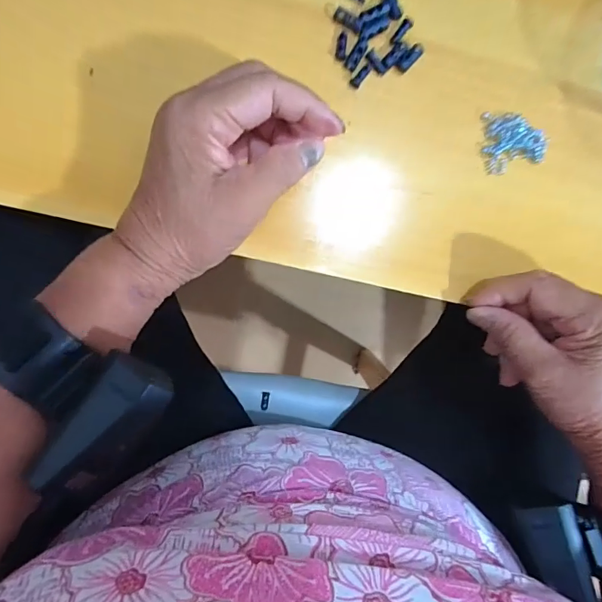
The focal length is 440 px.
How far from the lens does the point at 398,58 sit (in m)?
0.282

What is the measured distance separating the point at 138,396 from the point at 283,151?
138mm

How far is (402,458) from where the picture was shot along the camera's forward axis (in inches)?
12.27

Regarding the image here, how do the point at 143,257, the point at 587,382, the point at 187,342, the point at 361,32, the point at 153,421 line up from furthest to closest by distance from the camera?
the point at 187,342
the point at 361,32
the point at 587,382
the point at 143,257
the point at 153,421

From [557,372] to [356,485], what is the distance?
0.135 m

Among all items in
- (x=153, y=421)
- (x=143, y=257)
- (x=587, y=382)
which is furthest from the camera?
(x=587, y=382)

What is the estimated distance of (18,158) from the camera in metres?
0.264

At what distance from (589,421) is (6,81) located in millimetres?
397

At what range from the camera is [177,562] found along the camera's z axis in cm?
17.4

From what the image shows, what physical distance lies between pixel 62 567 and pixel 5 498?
6.0cm

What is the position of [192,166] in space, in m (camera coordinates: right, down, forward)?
(-0.053, -0.065, 0.213)

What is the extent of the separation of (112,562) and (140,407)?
60 mm

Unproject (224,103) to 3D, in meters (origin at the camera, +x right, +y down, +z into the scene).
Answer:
(-0.037, -0.095, 0.212)

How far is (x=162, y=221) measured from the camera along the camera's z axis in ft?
0.716

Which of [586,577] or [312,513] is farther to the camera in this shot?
[586,577]

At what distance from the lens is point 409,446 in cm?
37.4

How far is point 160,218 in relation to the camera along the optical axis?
0.218 meters

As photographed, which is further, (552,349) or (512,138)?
(512,138)

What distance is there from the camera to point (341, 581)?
177mm

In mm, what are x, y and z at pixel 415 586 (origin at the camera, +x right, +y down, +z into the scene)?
(46, 116, 179)

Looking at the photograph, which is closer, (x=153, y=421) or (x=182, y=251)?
(x=153, y=421)

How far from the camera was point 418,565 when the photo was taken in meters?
0.201

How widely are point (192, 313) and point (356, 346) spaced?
29.5cm
